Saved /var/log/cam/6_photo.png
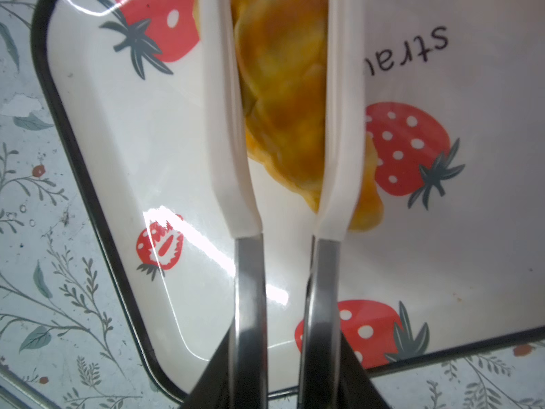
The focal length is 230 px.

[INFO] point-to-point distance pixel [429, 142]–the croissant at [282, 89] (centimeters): 9.6
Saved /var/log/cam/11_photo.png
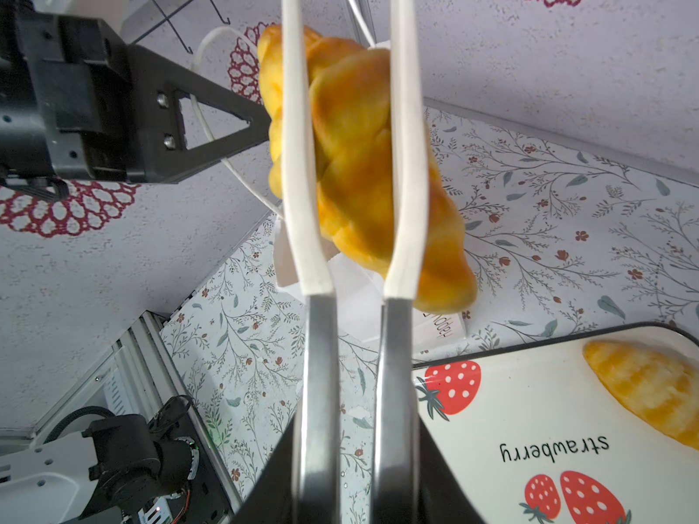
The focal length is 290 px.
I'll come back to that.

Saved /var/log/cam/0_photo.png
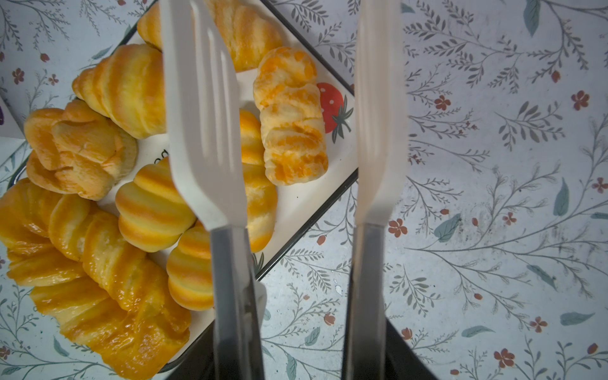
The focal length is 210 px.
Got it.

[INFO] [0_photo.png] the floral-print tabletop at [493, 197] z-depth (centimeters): 21.4
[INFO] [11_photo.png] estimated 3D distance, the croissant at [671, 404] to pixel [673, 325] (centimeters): 11.3
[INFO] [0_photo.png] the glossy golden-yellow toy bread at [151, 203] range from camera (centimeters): 18.2
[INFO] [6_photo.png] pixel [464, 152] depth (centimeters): 12.4
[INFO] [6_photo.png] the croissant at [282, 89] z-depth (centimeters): 8.6
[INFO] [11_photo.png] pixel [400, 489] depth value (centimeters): 6.2
